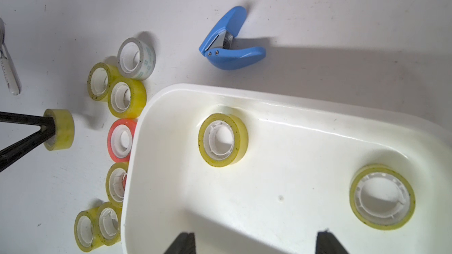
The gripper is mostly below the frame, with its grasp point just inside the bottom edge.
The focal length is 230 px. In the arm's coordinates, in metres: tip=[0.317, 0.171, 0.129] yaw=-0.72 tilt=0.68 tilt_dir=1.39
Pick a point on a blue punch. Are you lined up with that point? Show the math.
Blue punch: pixel (228, 59)
Where the gripper would land if lowered vertically: (304, 188)
Offset right in the picture ≈ -0.068 m
Offset up in the picture ≈ 0.112 m
Picture right, in the arm's axes = (cos(yaw), sin(yaw)) = (cos(-0.72), sin(-0.72)) = (0.752, -0.659)
Picture up, in the arm's axes = (-sin(yaw), cos(yaw)) = (0.659, 0.752)
Move = offset right × picture right + offset up × picture up = -0.068 × (0.752, -0.659) + 0.112 × (0.659, 0.752) = (0.023, 0.129) m
New position = tip + move = (0.317, 0.171) + (0.023, 0.129) = (0.340, 0.300) m
Length of the move = √(0.023² + 0.129²) = 0.131 m
Lined up (within 0.02 m)? 0.131 ≥ 0.02, so no
